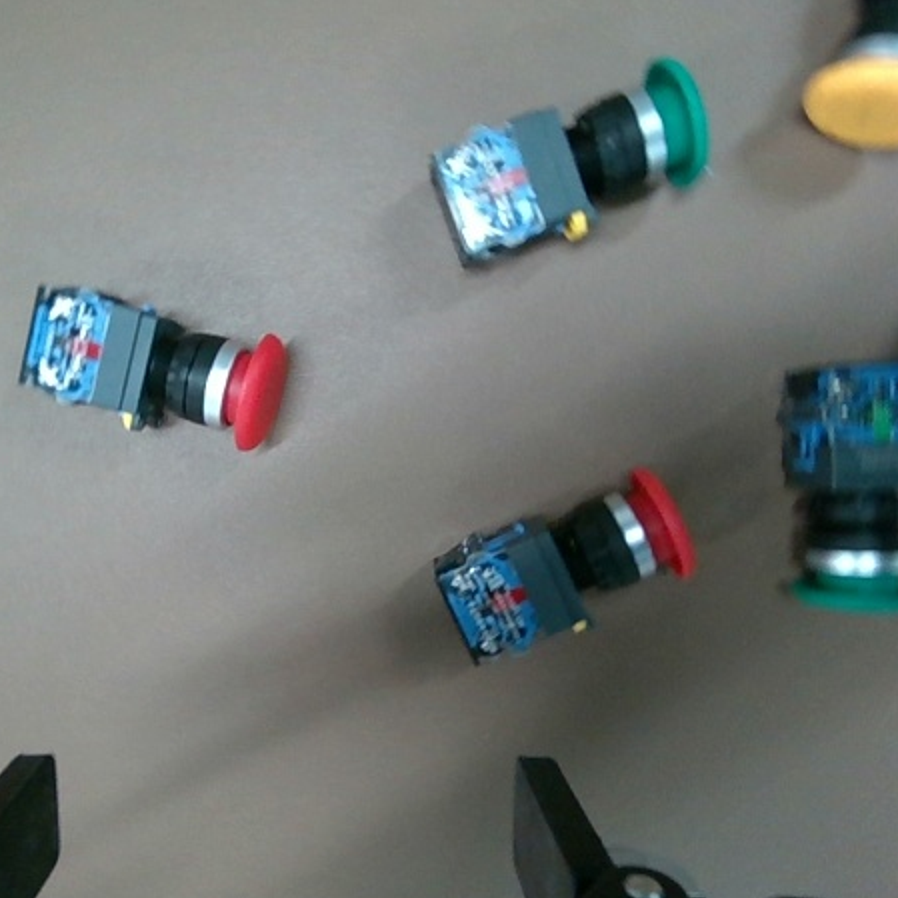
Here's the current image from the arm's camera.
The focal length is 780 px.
| Tool tip up/down in camera frame to the yellow button at (865,101) | up |
| the yellow button at (865,101) L/R of the fingertips | right |
| approach-axis distance from fingertips to the yellow button at (865,101) | 8.1 cm |
